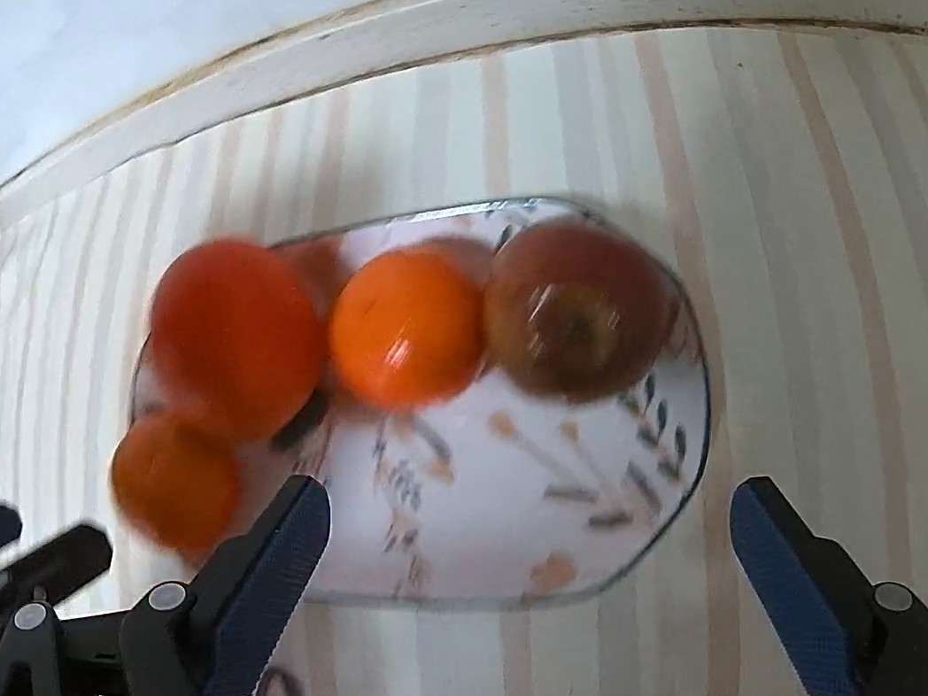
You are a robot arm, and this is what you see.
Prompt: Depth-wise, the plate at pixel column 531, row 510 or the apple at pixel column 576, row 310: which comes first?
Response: the apple

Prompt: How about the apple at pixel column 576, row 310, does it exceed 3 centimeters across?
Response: yes

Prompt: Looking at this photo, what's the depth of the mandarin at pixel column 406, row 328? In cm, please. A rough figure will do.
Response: 19 centimeters

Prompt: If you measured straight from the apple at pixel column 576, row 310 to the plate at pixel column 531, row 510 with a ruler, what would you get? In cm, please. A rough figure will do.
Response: 9 centimeters

